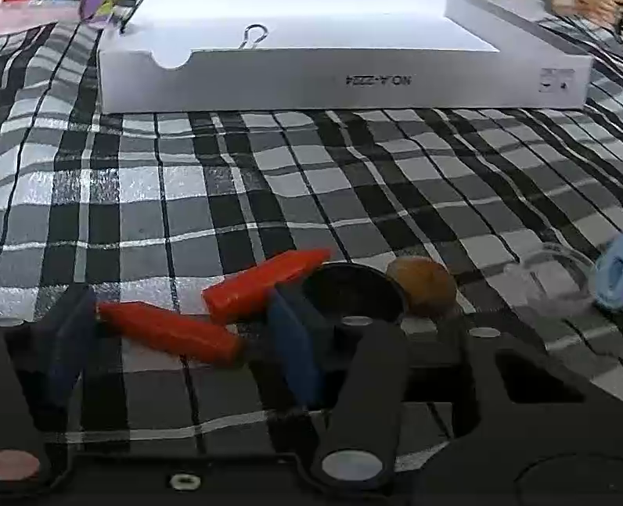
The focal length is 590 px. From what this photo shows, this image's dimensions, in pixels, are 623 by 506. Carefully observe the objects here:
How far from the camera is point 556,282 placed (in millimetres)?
199

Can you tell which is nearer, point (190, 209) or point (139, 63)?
point (190, 209)

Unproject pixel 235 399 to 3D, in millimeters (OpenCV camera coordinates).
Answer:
(-18, 38, 148)

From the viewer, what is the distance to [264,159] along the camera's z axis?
256 mm

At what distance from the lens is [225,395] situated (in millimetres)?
149

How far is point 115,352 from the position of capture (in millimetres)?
154

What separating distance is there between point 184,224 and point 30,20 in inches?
13.53

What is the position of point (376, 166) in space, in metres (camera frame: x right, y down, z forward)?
(0.029, -0.037, 0.256)

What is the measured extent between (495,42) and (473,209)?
26.1cm

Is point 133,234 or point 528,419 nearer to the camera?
point 528,419

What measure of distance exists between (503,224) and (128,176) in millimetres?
152

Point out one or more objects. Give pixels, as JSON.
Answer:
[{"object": "metal binder clip", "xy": [255, 37]}]

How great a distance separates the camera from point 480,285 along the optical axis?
0.196 meters

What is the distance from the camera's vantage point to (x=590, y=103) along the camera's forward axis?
0.349 metres

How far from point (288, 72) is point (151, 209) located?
0.381 ft

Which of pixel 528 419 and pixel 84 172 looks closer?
pixel 528 419

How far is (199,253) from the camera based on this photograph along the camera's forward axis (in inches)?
7.80

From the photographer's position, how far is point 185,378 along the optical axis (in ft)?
0.499
